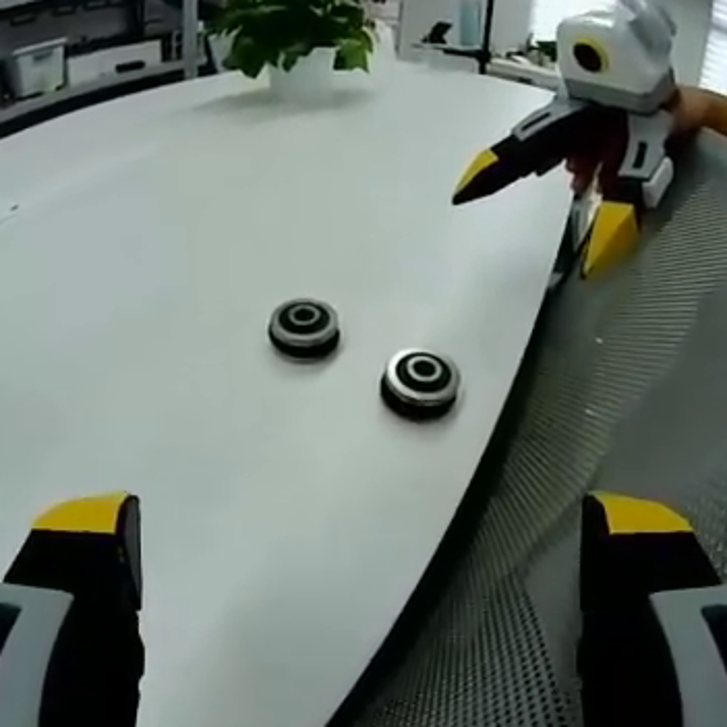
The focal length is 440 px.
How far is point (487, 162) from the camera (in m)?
0.303
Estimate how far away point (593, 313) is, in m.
0.285
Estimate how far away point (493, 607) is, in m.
0.155
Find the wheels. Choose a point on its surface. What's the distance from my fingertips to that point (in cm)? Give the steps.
Where the fingertips would meet: at (390, 506), depth ~ 11.6 cm
Wheels: at (305, 328), depth ~ 25.9 cm
Ahead = object depth - fingertip depth = 25.9 - 11.6 = 14.3 cm
Right of the fingertips ~ -4.7 cm
Down from the fingertips ~ -4.2 cm
Distance = sqrt(ahead**2 + right**2 + down**2) = sqrt(14.3**2 + (-4.7)**2 + (-4.2)**2) = 15.6 cm
